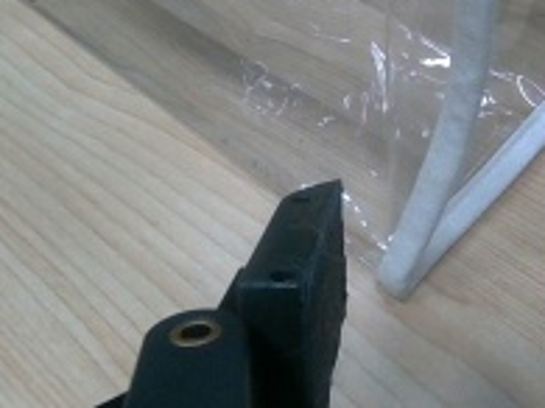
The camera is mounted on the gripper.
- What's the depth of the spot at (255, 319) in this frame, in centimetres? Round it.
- Around 8 cm.
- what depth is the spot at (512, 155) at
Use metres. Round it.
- About 0.19 m.
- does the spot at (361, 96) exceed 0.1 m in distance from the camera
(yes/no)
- Yes
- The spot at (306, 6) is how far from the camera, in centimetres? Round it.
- Depth: 27 cm.
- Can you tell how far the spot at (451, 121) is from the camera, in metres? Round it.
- Approximately 0.14 m.
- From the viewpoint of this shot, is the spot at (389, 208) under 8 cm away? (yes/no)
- No
